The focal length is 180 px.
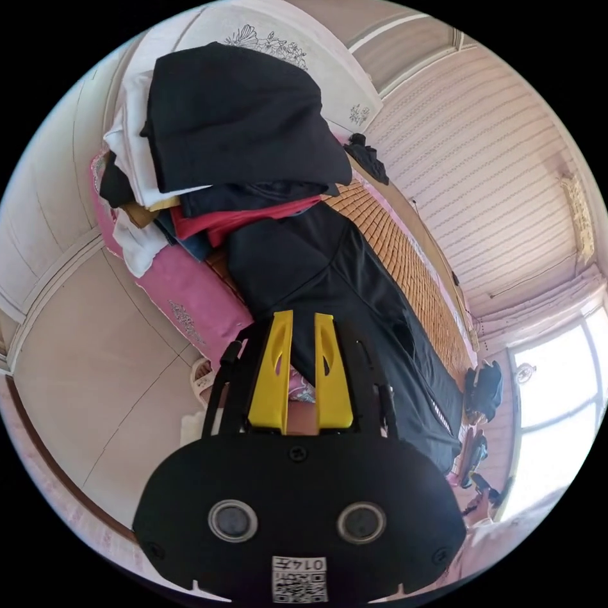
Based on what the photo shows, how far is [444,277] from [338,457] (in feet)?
5.733

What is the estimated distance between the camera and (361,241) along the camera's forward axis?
0.448 m

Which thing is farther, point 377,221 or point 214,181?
point 377,221

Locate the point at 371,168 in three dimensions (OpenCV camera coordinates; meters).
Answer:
(0.536, -1.100, 1.157)

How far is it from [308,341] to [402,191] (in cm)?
218.3

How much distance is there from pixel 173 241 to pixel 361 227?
0.539m

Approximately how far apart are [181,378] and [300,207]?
0.742 meters

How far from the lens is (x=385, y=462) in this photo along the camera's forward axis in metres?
0.039

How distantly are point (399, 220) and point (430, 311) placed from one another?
62.2 cm

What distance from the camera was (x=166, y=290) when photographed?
270mm

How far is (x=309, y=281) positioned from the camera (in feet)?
1.004

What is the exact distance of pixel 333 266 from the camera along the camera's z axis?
0.360 metres

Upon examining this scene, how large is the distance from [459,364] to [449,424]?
467 millimetres

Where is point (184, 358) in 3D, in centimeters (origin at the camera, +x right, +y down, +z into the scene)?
(-49.5, 22.0, 63.1)

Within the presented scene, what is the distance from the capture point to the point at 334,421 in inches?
2.29

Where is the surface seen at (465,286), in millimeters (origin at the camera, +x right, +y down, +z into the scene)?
(2166, -259, 1829)

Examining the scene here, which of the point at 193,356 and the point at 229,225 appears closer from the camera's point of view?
the point at 229,225

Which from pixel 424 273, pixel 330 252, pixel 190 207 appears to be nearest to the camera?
pixel 190 207

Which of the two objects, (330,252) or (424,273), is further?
(424,273)

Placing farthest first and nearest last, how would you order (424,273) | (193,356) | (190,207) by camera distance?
(424,273) → (193,356) → (190,207)

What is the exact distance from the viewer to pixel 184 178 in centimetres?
9.0

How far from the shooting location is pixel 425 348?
50.0cm

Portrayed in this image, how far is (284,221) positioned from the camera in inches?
13.02
